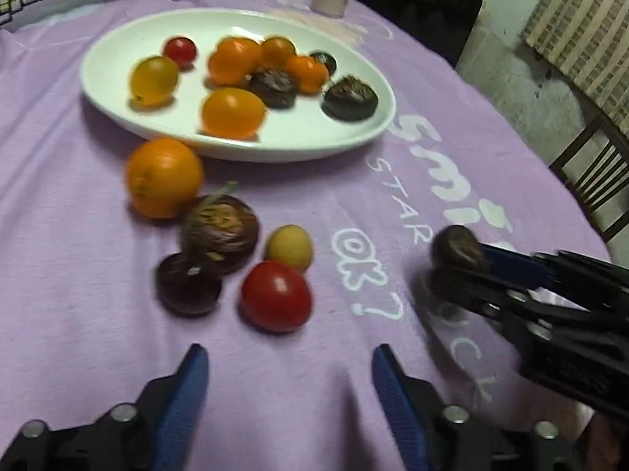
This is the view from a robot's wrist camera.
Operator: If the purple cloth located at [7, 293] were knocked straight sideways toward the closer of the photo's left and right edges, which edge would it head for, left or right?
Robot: Left
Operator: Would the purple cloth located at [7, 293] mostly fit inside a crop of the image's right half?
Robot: No
